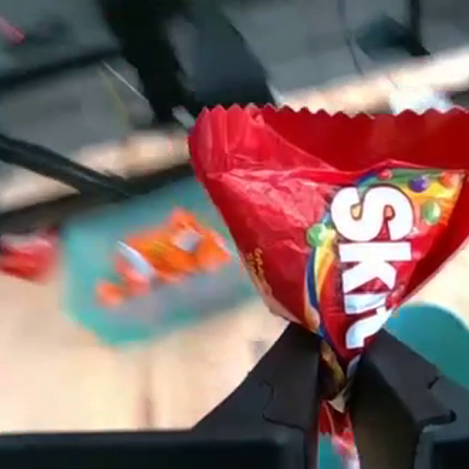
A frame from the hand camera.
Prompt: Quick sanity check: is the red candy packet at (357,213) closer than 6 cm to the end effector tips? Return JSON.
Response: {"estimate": true}

